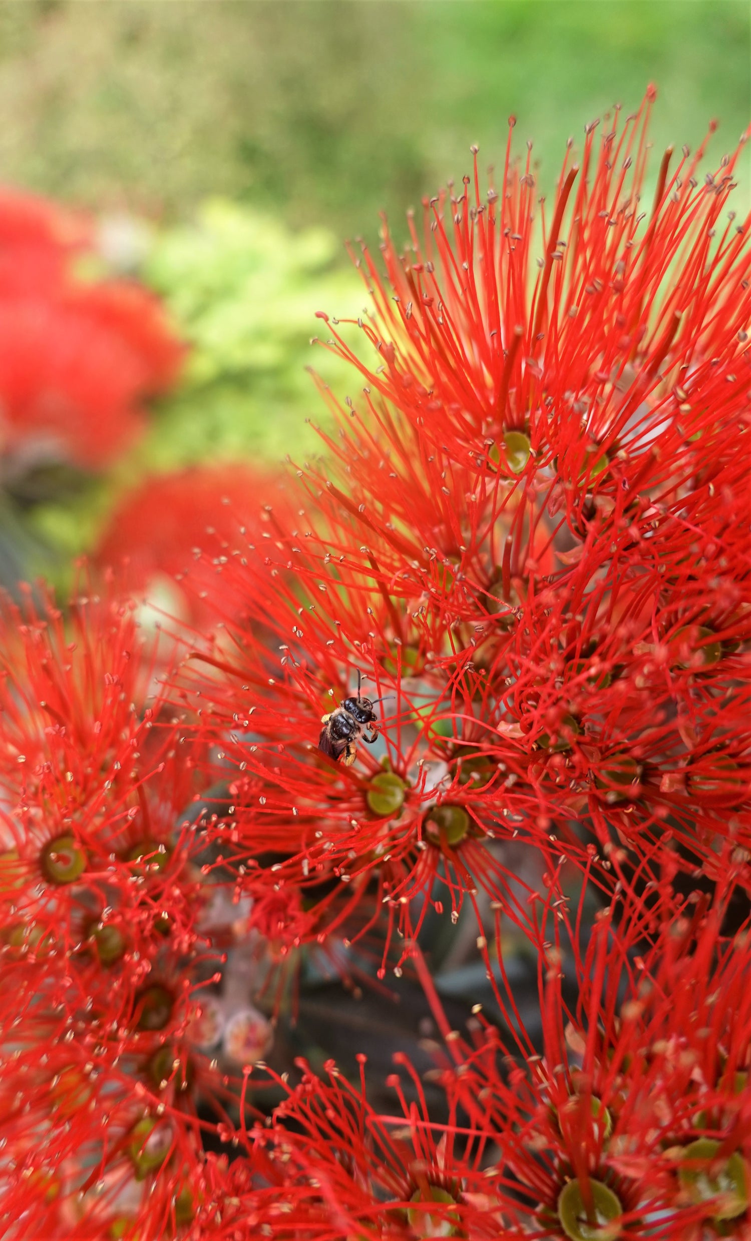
Camera distance of the bee at pixel column 348, row 727?
=> Approximately 110 millimetres
Estimate how far the red flower cluster at pixel column 185, row 531 lies from the green seed capsule at pixel column 715, row 1178 in the physical scene.
=> Approximately 205 millimetres
